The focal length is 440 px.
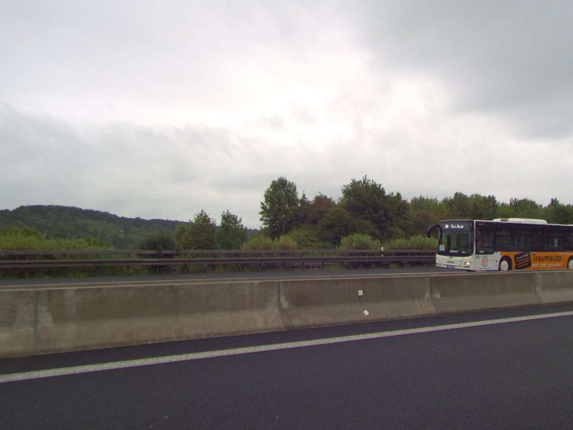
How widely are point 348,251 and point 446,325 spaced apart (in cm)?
1993

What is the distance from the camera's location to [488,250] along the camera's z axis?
72.0 feet

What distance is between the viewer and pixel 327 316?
7.75 meters

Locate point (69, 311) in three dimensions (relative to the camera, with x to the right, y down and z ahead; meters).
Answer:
(-2.93, 1.26, 6.15)

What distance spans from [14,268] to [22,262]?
1.33 metres

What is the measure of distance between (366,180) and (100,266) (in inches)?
1728

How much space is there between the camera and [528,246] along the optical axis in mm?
24576

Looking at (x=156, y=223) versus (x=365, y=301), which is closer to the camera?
(x=365, y=301)

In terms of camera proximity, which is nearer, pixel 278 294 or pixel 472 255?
pixel 278 294

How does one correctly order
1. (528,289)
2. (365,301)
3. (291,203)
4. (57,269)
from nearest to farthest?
(365,301) < (528,289) < (57,269) < (291,203)

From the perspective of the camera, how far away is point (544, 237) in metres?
24.7

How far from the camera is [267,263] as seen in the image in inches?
999

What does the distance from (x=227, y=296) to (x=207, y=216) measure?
5162 cm

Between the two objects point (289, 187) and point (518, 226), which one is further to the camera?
point (289, 187)

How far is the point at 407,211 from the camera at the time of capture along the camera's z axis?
6276 centimetres

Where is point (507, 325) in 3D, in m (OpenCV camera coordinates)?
(3.98, 1.91, 7.56)

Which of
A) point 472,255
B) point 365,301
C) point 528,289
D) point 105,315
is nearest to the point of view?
point 105,315

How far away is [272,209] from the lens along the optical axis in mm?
60234

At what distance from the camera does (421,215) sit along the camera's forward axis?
63.2 metres

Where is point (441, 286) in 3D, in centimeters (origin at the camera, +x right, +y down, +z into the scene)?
(333, 147, 919)

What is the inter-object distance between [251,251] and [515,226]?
1504 centimetres

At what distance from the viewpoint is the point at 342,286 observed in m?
8.08

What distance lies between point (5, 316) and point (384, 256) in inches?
945
